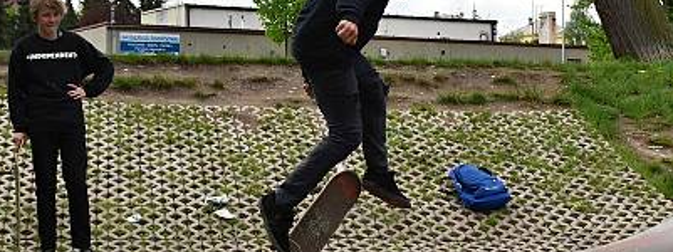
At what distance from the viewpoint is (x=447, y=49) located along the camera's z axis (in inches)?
2449

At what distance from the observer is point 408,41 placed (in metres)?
59.9

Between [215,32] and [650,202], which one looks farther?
[215,32]

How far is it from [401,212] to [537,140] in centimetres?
254

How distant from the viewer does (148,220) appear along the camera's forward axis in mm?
8828

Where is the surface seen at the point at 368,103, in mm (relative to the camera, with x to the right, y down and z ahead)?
(166, -119, 5687)

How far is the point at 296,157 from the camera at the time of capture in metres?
10.5

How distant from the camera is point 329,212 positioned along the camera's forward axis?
5.33m

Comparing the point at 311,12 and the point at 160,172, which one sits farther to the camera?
the point at 160,172

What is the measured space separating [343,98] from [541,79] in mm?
8808

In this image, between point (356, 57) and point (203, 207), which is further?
point (203, 207)

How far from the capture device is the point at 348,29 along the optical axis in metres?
4.93

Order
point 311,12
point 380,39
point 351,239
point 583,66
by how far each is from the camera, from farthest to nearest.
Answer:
point 380,39, point 583,66, point 351,239, point 311,12

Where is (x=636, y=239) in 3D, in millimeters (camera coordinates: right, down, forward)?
(2218, 836, 8097)

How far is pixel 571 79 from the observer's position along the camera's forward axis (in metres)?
13.7

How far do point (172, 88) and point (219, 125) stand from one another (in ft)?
4.98

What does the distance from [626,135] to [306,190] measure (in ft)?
23.4

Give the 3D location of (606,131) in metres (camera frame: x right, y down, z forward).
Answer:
(2.89, 0.06, 11.70)

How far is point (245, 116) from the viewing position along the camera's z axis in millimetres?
11609

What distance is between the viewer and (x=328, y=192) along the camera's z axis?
5.35 meters

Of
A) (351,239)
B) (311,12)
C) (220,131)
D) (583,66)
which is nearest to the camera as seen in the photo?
(311,12)

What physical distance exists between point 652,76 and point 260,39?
50.5 meters

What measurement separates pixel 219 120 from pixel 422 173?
2428mm
